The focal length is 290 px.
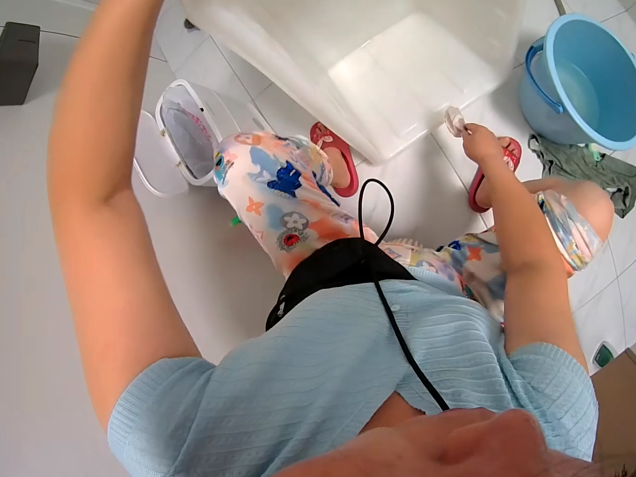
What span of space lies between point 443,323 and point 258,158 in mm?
334

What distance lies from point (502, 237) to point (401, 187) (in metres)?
0.483

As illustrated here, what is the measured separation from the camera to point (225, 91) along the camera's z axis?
2.691 ft

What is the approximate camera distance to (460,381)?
8.41 inches

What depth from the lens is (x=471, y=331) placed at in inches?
9.69

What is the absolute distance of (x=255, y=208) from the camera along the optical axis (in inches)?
17.20

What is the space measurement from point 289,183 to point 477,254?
1.108 ft

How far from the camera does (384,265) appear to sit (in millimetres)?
412

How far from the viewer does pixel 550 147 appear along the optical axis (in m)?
0.598

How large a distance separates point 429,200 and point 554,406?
70.9 cm

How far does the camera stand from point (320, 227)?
48.0 centimetres

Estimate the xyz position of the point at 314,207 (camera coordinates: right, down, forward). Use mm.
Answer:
(-6, -50, 466)

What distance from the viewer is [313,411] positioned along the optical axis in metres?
0.196

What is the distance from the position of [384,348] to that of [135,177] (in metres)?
0.578

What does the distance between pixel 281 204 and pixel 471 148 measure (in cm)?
35.1

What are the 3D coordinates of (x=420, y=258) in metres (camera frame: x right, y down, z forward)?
(0.161, 0.031, 0.437)

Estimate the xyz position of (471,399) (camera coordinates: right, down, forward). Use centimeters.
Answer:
(12.7, 13.6, 19.0)

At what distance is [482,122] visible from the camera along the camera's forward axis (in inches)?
27.05
